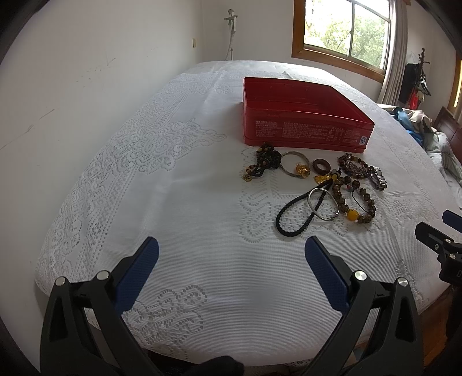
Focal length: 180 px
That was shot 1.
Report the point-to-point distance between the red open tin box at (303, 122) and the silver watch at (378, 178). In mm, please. Approx. 160mm
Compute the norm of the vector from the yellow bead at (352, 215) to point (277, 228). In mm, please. Approx. 102mm
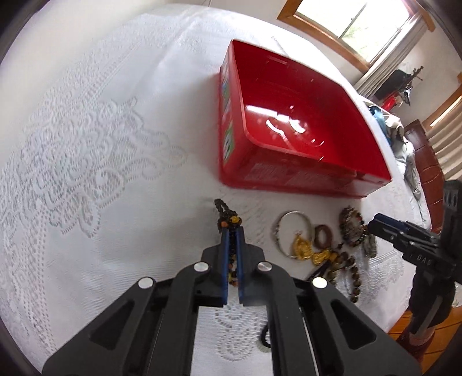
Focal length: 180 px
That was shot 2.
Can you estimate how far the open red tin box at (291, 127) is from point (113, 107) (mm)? Approx. 258mm
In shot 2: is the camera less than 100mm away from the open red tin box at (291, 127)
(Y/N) N
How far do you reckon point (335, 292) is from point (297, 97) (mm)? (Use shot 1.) Approx. 490mm
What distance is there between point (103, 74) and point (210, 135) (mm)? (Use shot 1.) Approx. 404mm
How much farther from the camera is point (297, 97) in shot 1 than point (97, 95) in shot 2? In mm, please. 248mm
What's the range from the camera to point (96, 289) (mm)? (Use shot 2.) Approx. 101mm
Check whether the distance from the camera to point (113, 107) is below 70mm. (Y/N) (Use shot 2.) N
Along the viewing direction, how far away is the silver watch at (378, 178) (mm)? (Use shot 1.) Approx. 220mm
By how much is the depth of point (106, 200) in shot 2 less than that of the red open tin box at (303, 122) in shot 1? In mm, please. 117mm
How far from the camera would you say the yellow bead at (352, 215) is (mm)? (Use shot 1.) Approx. 184mm
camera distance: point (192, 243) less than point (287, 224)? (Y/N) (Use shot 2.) Y
